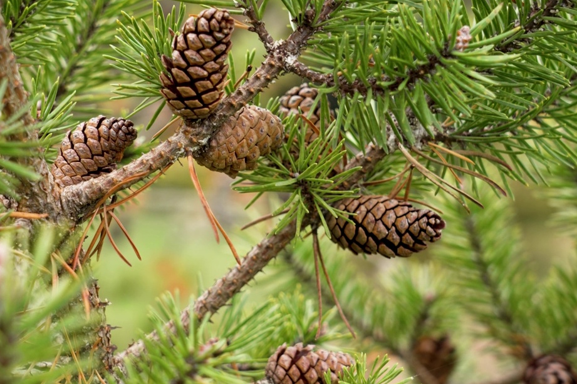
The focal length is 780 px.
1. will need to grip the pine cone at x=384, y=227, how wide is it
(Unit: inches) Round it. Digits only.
1
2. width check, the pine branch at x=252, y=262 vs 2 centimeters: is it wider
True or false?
false
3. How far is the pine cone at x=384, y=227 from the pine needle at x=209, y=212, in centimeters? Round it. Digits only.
7
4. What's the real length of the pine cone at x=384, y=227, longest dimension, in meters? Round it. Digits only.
0.05
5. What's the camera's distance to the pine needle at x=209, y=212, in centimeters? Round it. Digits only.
29
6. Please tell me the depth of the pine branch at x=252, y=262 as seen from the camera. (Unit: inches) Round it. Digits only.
13
